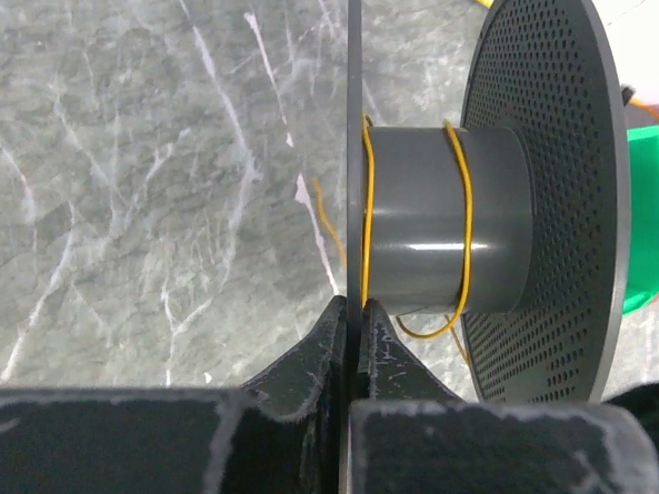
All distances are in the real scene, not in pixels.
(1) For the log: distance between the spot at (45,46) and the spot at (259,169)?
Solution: Around 133 mm.
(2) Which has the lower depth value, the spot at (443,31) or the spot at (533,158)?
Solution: The spot at (533,158).
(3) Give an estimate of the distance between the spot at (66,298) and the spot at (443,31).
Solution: Around 349 mm.
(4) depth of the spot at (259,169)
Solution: Around 328 mm.
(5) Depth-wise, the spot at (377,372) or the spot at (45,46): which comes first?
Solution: The spot at (377,372).
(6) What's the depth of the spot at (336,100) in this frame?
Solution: Around 357 mm.
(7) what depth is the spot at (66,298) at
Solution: Around 277 mm.
